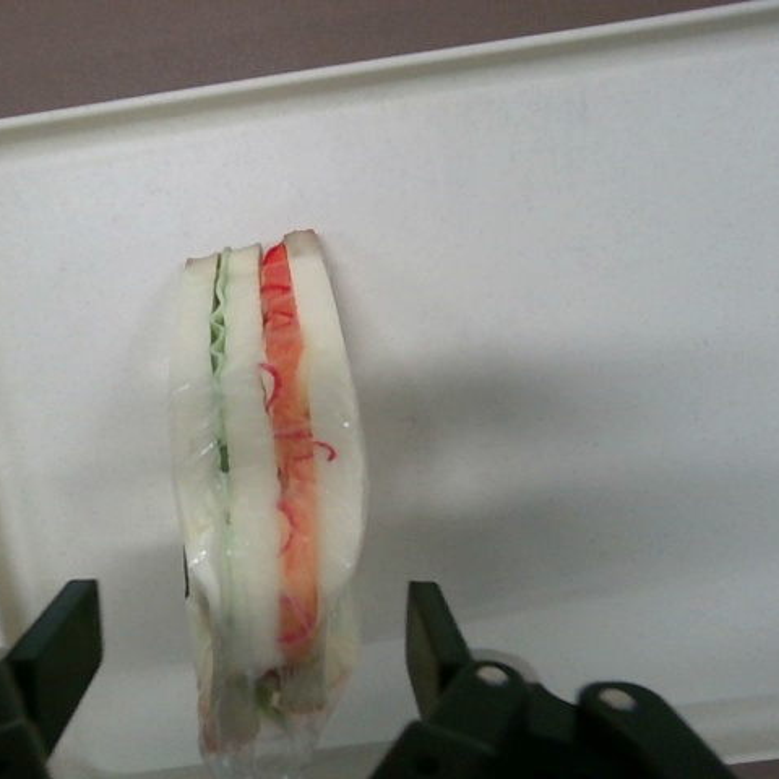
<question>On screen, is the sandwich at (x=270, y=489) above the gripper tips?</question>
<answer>Yes</answer>
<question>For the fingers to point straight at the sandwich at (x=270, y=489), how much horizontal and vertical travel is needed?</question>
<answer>Right 0.1 inches and up 1.2 inches</answer>
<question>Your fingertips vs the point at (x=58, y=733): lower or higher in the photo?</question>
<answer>Higher</answer>
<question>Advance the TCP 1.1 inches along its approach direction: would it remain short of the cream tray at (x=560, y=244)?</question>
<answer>Yes</answer>
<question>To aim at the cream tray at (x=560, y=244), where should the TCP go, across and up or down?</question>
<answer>Right 4.0 inches and up 3.8 inches</answer>
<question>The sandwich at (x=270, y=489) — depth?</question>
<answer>Approx. 6.0 inches</answer>
